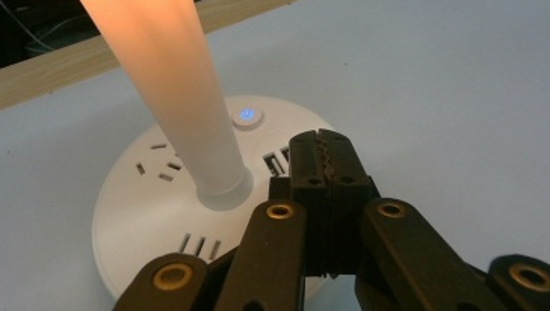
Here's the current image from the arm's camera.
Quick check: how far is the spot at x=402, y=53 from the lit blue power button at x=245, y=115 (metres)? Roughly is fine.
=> 0.13
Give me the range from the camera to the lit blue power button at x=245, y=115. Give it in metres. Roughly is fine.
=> 0.16
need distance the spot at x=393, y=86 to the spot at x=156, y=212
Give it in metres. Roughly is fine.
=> 0.16
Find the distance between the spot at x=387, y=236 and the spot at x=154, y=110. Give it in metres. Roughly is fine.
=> 0.07
